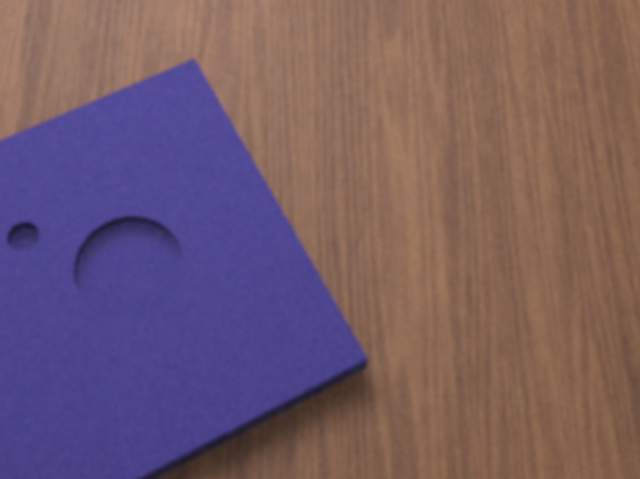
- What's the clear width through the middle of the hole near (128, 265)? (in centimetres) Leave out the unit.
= 3.7
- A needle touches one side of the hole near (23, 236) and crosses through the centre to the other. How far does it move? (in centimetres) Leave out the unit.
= 1.1
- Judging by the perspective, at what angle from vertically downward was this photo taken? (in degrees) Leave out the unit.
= 24
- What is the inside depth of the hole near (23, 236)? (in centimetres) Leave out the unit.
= 0.4
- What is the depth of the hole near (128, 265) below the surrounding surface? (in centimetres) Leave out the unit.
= 0.4
